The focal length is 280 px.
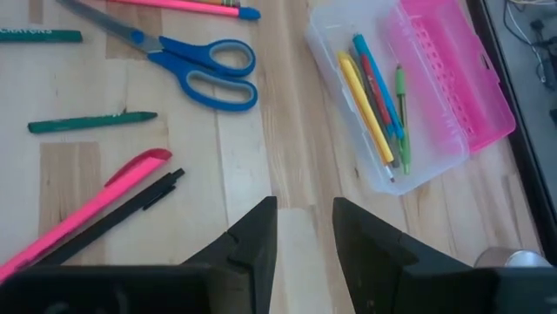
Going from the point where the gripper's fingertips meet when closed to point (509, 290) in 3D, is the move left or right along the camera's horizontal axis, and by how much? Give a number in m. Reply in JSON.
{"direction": "right", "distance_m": 0.019}

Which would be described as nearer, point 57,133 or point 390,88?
point 57,133

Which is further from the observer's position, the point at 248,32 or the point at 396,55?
the point at 396,55

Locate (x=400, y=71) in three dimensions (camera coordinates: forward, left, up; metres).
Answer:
(0.353, -0.152, 0.109)

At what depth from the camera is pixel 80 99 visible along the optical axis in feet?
0.737

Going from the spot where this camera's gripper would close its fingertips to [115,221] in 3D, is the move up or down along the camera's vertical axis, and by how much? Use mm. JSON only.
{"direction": "down", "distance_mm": 29}

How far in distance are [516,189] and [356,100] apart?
30.0 centimetres

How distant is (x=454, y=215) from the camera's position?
13.95 inches

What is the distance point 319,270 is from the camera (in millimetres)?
268

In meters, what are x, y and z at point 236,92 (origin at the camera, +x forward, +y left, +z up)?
(0.274, 0.041, 0.063)

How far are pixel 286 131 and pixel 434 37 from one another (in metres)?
0.301

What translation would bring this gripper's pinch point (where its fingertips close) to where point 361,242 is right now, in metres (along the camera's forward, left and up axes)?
(-0.031, -0.012, -0.004)

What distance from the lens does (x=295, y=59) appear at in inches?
12.39

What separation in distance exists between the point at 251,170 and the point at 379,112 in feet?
0.555

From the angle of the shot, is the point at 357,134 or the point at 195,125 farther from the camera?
the point at 357,134

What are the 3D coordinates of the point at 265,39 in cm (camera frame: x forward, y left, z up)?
(30.5, 1.5, 12.8)

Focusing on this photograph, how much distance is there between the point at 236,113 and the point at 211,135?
3.3cm

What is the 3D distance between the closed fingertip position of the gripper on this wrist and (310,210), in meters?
0.174

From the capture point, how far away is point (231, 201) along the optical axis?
0.252 metres

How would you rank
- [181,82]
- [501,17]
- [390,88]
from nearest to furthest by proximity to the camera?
[181,82], [390,88], [501,17]

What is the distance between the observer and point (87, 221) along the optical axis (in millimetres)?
209

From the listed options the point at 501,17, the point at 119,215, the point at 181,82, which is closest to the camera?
the point at 119,215

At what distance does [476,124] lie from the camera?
0.408m

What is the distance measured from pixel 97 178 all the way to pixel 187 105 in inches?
3.69

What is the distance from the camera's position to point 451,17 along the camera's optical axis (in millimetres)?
414

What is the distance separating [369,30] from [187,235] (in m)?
0.323

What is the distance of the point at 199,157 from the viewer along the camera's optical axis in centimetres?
25.0
